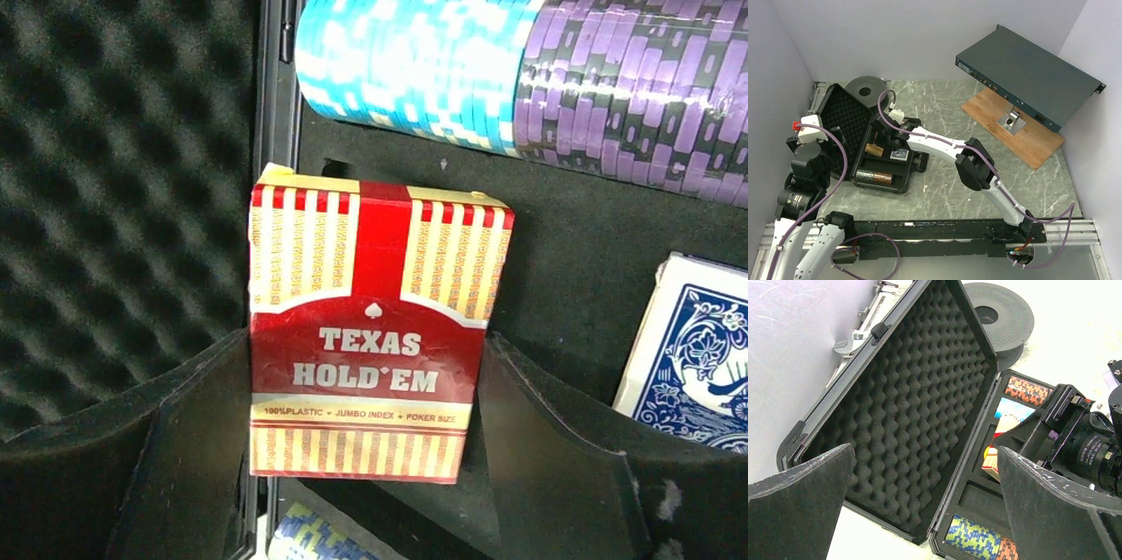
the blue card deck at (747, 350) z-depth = 10.7 cm.
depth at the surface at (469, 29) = 11.5 cm.
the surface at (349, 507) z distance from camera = 21.6 cm.
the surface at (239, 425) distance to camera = 12.7 cm.
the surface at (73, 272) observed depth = 19.7 cm.
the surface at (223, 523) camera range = 11.6 cm.
